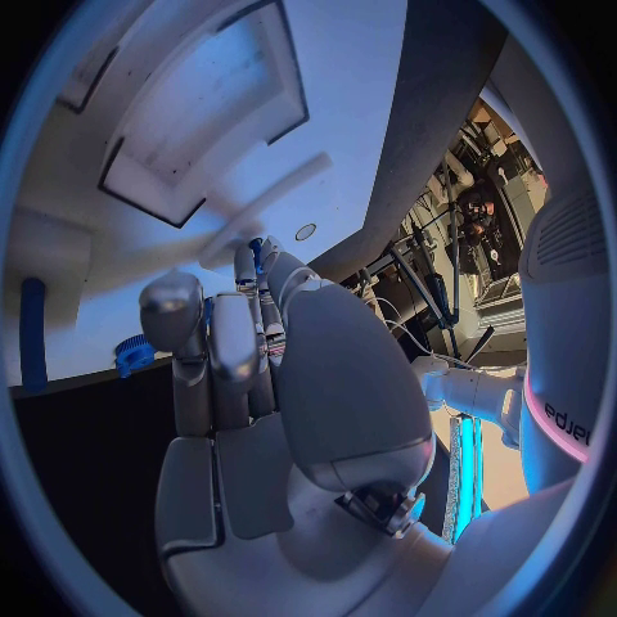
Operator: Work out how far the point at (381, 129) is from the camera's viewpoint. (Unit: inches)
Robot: 4 inches
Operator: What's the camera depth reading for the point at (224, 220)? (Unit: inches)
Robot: 4 inches
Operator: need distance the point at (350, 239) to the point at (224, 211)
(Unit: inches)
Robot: 9 inches
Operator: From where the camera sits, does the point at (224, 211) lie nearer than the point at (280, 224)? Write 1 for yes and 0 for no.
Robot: 1
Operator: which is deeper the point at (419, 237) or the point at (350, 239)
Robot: the point at (419, 237)
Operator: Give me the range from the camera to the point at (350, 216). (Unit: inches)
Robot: 8 inches
